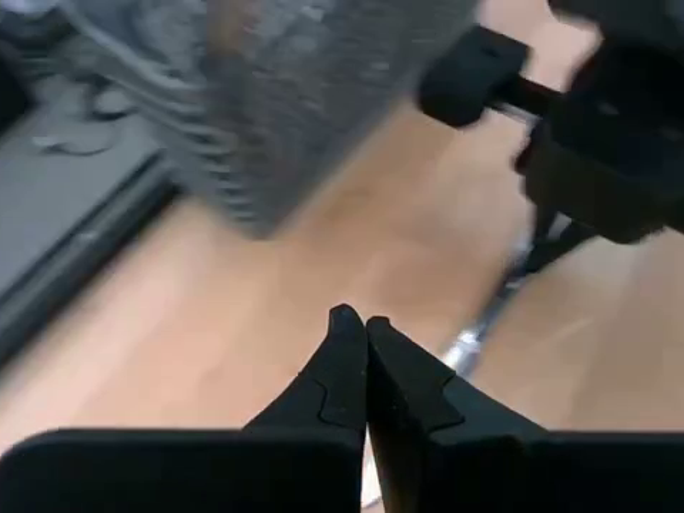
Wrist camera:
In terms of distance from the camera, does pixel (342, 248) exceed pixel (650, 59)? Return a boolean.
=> true
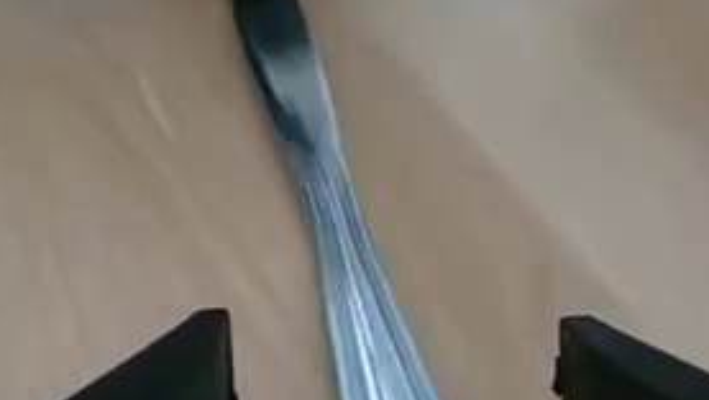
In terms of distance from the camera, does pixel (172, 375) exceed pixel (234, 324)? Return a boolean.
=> false
